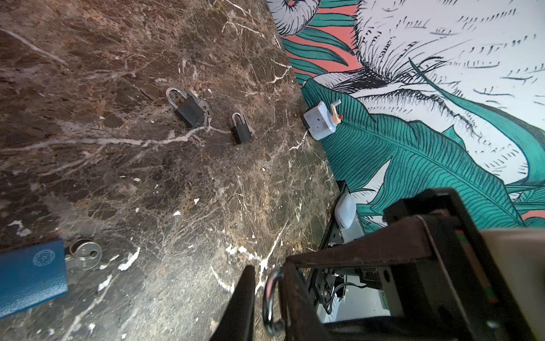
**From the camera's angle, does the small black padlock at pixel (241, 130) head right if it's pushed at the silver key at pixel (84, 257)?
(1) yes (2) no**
(2)

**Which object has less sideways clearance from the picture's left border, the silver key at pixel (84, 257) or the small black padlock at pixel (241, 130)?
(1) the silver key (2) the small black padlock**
(1)

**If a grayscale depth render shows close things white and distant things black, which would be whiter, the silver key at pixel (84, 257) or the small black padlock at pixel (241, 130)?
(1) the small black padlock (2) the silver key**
(2)

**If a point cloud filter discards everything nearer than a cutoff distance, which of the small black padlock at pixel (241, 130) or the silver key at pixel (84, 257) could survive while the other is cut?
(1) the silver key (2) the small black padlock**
(2)

